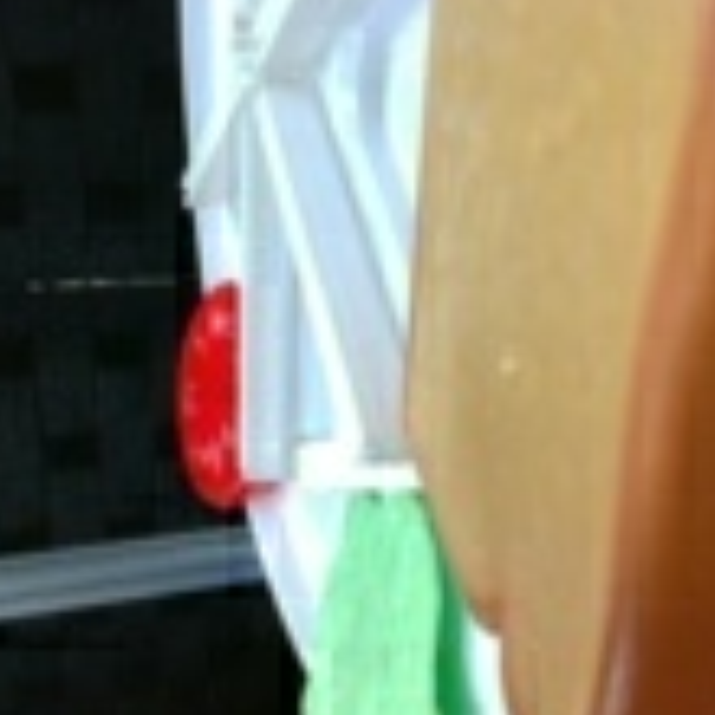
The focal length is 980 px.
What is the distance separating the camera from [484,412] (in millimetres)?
96

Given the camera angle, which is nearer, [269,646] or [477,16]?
[477,16]

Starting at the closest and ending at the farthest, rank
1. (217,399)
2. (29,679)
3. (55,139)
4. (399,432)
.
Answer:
(399,432), (217,399), (55,139), (29,679)

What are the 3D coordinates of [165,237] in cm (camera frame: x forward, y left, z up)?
(67.3, 12.9, 8.1)

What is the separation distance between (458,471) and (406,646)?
0.227 feet

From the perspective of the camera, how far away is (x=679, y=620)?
6.1 cm

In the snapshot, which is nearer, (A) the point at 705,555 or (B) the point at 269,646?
(A) the point at 705,555

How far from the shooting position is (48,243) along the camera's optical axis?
0.652 m

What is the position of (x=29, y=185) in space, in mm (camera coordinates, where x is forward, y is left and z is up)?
(634, 205, 107)

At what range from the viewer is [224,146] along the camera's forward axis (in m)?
0.233

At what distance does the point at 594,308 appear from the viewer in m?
0.067

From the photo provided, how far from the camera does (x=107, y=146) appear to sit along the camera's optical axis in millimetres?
637

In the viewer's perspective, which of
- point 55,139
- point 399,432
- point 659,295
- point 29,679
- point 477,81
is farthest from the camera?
point 29,679

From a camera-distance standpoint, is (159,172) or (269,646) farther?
(269,646)

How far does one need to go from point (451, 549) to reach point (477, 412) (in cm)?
1.8

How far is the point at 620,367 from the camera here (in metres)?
0.062

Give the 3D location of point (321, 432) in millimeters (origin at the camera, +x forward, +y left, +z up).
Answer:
(223, 8, -17)

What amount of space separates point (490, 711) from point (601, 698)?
3.52 inches

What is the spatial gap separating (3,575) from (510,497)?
51.4 centimetres

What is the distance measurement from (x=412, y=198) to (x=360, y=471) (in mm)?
50

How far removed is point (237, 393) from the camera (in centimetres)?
28.0

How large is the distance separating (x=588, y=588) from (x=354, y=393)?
82 millimetres

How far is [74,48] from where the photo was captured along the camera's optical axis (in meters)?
0.608
